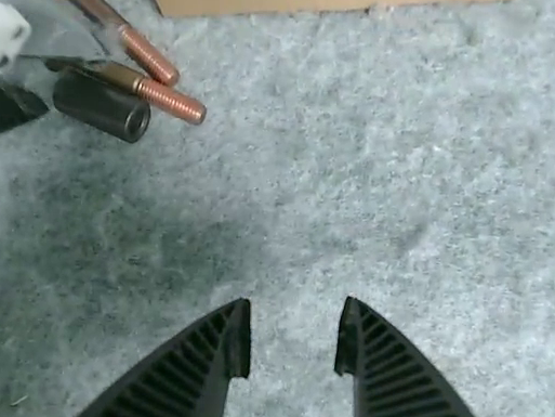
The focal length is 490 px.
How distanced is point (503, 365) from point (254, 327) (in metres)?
0.093

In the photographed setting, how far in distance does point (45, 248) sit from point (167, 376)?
0.124 metres

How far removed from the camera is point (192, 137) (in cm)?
20.3

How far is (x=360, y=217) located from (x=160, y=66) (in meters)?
0.103

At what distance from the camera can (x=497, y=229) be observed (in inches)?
7.40

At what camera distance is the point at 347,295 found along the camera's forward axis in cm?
18.4

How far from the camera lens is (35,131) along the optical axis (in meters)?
0.207

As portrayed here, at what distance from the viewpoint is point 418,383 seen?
96 millimetres

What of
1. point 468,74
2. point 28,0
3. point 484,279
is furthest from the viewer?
point 468,74

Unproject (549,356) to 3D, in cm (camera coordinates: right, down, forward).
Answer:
(9.9, 5.4, 17.6)

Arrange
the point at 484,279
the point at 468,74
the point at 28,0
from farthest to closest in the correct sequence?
the point at 468,74
the point at 484,279
the point at 28,0

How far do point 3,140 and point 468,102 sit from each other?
0.633 feet

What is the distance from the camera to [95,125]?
7.68 inches

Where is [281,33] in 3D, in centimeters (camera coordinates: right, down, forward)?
(0.2, -7.5, 21.2)

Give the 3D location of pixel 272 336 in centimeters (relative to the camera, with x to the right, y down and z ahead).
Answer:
(-0.2, 4.8, 18.3)

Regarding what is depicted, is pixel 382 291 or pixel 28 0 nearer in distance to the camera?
pixel 28 0

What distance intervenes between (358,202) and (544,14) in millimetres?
114

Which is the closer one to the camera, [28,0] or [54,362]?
[28,0]

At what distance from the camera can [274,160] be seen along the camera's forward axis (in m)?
0.199

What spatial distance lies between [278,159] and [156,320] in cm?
7.9

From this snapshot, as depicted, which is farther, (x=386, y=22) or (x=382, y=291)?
(x=386, y=22)

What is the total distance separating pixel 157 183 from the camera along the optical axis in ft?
0.654

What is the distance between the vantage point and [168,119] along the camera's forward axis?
0.674ft
